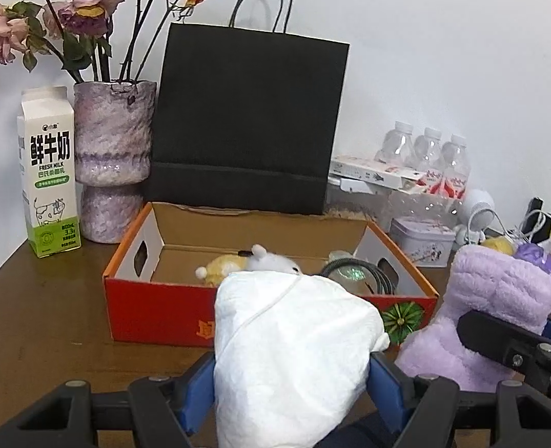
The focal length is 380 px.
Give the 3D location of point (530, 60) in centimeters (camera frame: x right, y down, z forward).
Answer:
(54.0, -37.4, 63.6)

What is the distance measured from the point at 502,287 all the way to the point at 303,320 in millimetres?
90

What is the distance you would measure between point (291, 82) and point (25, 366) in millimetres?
465

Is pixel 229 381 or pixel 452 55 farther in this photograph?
pixel 452 55

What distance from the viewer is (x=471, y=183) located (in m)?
0.722

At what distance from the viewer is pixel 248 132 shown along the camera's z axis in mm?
522

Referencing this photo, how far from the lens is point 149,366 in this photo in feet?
1.038

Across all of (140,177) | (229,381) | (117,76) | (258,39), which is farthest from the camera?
(117,76)

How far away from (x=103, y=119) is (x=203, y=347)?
1.083ft

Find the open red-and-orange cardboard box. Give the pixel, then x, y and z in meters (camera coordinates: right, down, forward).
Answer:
(164, 314), at (-0.101, 0.080, 0.330)

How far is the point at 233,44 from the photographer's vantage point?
1.579ft

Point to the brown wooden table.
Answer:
[15, 335]

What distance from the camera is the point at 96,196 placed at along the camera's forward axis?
0.518 metres

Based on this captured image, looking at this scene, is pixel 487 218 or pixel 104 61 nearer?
pixel 104 61

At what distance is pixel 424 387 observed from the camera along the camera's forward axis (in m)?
0.094

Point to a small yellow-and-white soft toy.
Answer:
[246, 266]

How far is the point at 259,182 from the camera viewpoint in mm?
544

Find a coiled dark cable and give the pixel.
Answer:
[368,274]

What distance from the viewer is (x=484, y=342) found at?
5.68 inches

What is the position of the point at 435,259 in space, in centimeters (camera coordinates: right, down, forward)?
(27.2, 5.7, 61.0)

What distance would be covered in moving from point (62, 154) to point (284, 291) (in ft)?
1.427
